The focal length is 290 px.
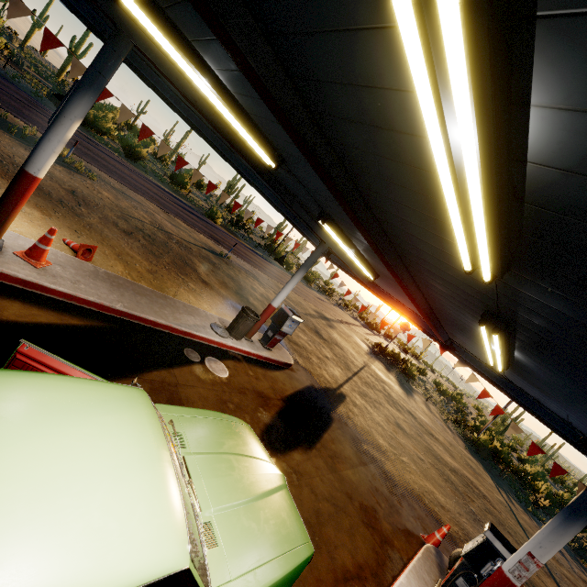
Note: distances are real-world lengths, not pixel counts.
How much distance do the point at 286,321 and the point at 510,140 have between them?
8475mm

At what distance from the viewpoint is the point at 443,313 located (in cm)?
614

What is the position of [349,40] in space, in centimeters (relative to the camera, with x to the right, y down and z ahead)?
(30, -135, 157)

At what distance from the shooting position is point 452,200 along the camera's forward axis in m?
1.77

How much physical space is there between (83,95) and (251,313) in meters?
6.18

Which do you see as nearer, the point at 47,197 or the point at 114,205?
the point at 47,197

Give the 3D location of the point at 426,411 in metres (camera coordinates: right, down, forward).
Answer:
(10.52, 9.36, 23.30)

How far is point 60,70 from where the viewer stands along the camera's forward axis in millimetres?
34906

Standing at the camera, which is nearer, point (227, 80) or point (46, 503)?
point (46, 503)

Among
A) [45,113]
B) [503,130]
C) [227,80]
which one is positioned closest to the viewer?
[503,130]

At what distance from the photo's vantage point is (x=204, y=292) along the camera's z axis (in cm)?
1066

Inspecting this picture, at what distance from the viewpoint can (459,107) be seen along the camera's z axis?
44.9 inches

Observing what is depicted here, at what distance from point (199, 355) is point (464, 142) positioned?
670cm

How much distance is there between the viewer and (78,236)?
745 centimetres

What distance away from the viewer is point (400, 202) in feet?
9.49

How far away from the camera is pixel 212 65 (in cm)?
343

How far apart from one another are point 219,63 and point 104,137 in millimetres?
25693

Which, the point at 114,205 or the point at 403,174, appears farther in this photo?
the point at 114,205

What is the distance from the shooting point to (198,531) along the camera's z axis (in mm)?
2400

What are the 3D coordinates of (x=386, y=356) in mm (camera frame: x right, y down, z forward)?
(10864, 7332, 34250)

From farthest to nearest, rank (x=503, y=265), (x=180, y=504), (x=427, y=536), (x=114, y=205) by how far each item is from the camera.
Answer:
1. (x=114, y=205)
2. (x=427, y=536)
3. (x=503, y=265)
4. (x=180, y=504)

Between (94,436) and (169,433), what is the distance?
1.18 metres

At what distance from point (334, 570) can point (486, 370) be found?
6494mm
